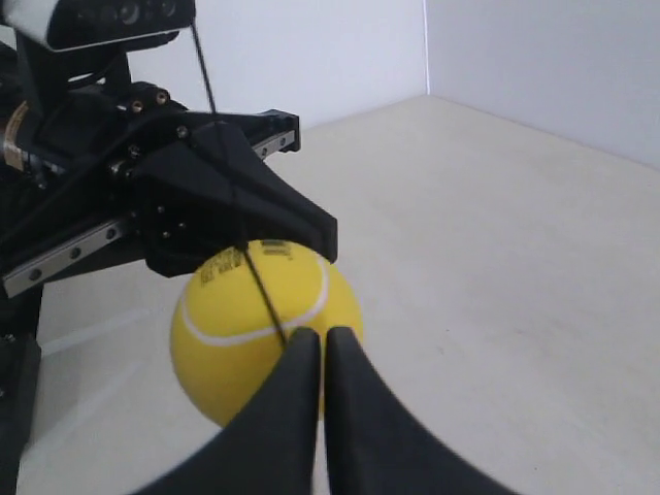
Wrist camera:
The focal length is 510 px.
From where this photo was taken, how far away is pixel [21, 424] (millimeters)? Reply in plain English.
The camera sees pixel [21, 424] at a depth of 367 mm.
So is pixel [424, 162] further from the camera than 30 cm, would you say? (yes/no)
Yes.
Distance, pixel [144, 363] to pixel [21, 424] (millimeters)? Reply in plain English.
In the real scene, pixel [144, 363] and pixel [21, 424] are separated by 95 mm, point to point.
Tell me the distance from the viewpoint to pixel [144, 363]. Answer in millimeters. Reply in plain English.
Measured from the camera, pixel [144, 363] is 430 mm away.
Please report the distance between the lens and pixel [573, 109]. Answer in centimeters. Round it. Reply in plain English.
From the viewpoint of this photo, pixel [573, 109] is 69 cm away.
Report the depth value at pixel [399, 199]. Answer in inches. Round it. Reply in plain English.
Pixel [399, 199] is at a depth of 25 in.
